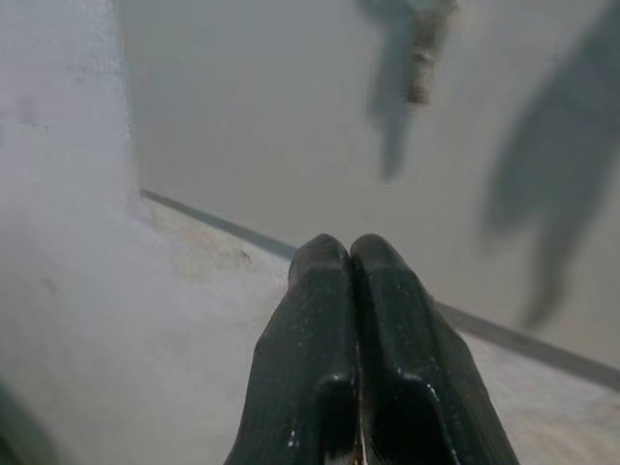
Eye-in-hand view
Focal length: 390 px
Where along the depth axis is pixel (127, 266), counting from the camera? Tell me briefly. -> In this image, the depth of pixel (127, 266) is roughly 26.9 cm.
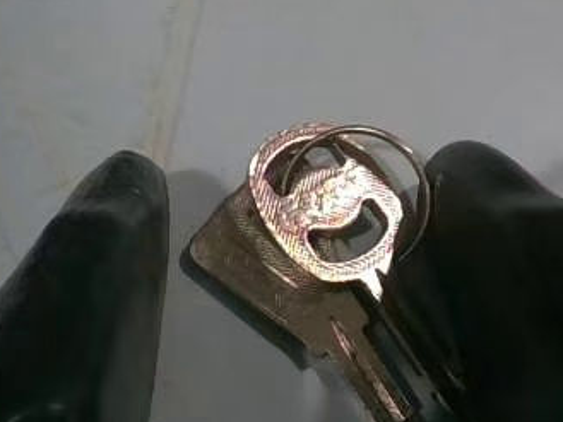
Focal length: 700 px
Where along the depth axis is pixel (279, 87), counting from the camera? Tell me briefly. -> In this image, the depth of pixel (279, 87) is roughly 11.9 cm.
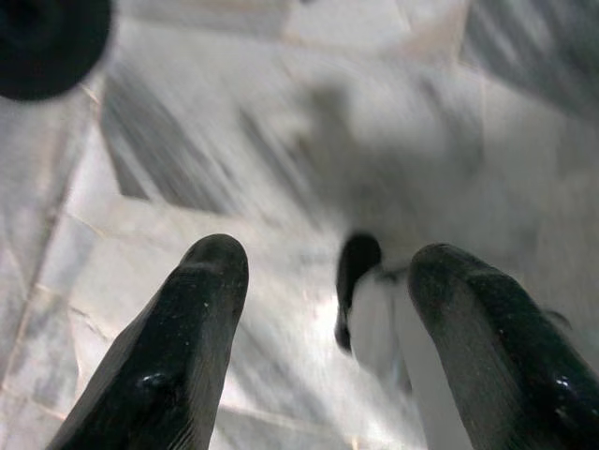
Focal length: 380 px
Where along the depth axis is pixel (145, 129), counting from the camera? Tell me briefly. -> In this image, the depth of pixel (145, 129) is roughly 66.9 cm.
